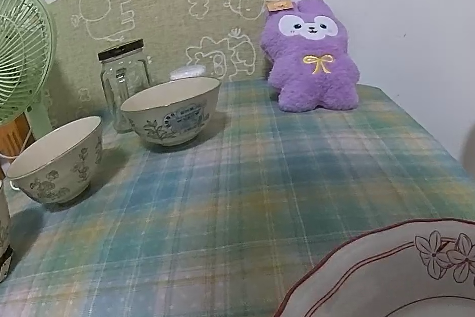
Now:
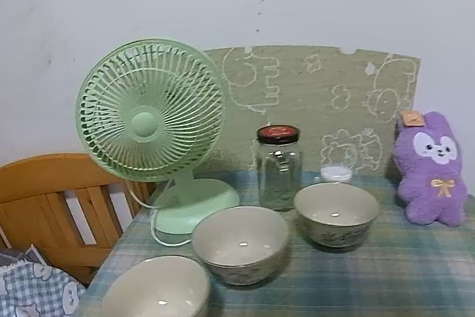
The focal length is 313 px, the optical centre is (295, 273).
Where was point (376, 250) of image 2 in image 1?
[228, 140]
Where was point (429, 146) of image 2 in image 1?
[298, 25]
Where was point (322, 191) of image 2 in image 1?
[159, 89]
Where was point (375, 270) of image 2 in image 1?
[220, 158]
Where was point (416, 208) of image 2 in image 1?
[287, 92]
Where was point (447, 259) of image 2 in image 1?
[327, 136]
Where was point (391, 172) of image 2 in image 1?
[267, 70]
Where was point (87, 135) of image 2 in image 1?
out of view
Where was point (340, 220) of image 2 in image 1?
hidden
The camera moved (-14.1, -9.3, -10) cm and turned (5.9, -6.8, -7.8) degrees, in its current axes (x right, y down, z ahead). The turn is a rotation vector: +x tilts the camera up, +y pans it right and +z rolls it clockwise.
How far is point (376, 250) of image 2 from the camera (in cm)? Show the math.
Match in image 1: (228, 140)
Lens distortion: too large to triangulate
Depth by eye ≈ 46.3 cm
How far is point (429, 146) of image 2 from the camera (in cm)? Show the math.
Match in image 1: (298, 25)
Lens distortion: too large to triangulate
Depth by eye ≈ 48.1 cm
